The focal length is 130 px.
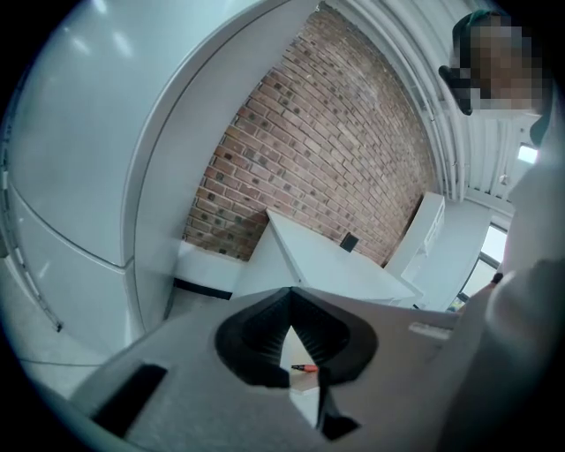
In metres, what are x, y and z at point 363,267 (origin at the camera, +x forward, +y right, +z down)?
(0.743, 0.476, 0.274)

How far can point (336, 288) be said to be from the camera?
0.32 m

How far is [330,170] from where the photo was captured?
0.83 m

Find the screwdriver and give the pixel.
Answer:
(306, 368)

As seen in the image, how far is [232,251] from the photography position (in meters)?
0.82

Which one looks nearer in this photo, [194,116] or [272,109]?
[194,116]

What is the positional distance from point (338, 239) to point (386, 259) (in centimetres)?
108.7

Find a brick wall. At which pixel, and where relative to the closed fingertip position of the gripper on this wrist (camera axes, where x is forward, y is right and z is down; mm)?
[327,151], offset (661, 248, -508)

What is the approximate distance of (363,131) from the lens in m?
0.79

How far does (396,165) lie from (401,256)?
1131mm

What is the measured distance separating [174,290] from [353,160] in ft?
5.03

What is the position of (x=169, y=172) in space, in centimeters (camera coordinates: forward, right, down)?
(20.1, -22.5, -9.8)

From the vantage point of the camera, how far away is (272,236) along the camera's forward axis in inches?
23.55

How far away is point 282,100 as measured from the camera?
580 mm

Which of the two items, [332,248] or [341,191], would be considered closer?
[332,248]

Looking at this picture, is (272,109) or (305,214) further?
(305,214)

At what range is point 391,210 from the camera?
1.21 m

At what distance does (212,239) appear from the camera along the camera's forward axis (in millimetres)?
748

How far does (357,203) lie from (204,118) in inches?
42.92
